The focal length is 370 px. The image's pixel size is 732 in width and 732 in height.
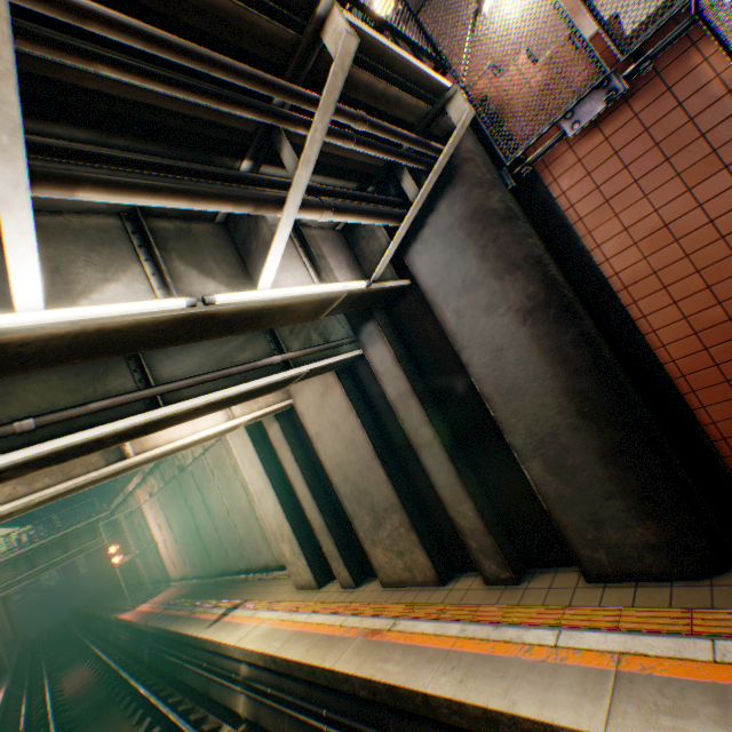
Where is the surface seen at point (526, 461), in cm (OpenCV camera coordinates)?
(209, 124, 475)

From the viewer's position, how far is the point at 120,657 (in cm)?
1653

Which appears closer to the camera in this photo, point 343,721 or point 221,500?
point 343,721

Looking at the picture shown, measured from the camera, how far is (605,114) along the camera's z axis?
12.8 ft

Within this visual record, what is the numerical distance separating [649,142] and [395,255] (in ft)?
10.5

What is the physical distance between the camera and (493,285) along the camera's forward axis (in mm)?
4508

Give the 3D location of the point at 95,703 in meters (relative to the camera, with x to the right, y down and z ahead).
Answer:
(-9.42, 11.77, 12.74)

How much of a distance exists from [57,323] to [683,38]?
5.87 metres

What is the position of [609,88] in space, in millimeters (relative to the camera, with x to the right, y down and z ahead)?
(2463, -2811, 3709)

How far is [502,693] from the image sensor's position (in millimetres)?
3713

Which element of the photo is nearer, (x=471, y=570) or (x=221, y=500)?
(x=471, y=570)

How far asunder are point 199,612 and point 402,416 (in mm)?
11643

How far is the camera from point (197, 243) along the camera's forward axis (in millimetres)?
3719

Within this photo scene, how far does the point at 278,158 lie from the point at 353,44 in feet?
5.42

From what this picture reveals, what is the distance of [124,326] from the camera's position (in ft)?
9.47

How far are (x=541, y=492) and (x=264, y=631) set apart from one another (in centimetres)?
709

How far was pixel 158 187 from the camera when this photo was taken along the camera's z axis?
260cm

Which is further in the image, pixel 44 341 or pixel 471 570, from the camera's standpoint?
pixel 471 570

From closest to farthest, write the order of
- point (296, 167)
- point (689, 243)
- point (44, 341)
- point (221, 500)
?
point (44, 341) < point (296, 167) < point (689, 243) < point (221, 500)

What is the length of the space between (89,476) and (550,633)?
6274 mm

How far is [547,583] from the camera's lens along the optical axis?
16.2ft

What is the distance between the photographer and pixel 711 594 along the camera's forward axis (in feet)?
11.8

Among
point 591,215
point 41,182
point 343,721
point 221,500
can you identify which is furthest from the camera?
point 221,500
